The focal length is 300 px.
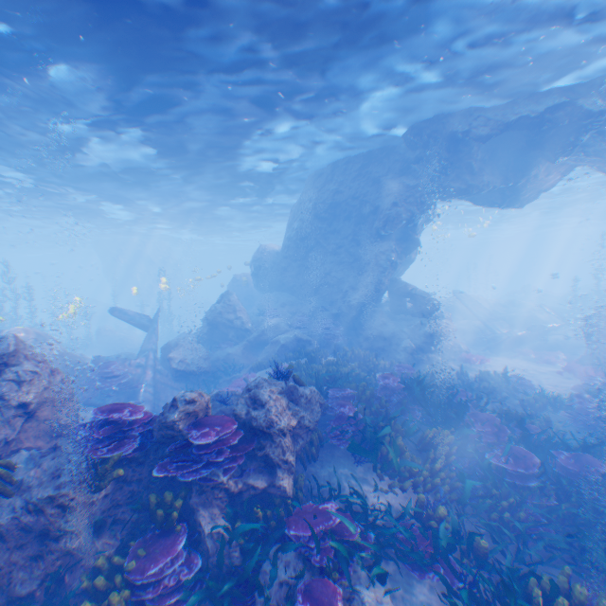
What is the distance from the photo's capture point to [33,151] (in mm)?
15406

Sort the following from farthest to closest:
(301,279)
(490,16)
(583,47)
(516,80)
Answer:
(301,279)
(516,80)
(583,47)
(490,16)

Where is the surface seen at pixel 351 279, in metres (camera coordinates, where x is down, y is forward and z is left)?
(-1.48, 19.27, -3.10)

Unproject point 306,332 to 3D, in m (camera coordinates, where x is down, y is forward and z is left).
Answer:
(1.87, 19.05, -0.21)

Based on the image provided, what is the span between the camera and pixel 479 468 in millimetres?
7887

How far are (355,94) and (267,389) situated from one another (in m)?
11.4

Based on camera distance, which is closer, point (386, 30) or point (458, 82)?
point (386, 30)

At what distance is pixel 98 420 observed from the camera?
5.79 metres

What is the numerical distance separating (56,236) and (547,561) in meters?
53.2

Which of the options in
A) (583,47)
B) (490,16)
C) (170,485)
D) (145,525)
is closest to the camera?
(145,525)

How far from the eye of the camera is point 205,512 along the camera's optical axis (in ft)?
18.9

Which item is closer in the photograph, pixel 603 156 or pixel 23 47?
pixel 23 47

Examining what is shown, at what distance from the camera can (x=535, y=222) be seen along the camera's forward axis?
45844mm

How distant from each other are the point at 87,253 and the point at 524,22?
7420cm

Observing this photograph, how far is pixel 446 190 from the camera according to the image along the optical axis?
15672 mm

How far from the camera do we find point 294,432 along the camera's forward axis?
6.94 m

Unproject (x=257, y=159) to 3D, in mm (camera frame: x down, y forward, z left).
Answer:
(-8322, 17578, 2664)

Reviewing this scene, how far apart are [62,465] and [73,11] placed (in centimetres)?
1059

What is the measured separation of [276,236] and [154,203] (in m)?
24.8

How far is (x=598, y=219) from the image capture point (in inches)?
1799

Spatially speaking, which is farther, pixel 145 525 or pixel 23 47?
pixel 23 47

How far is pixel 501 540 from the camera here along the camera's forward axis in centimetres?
626

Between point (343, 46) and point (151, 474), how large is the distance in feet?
40.7
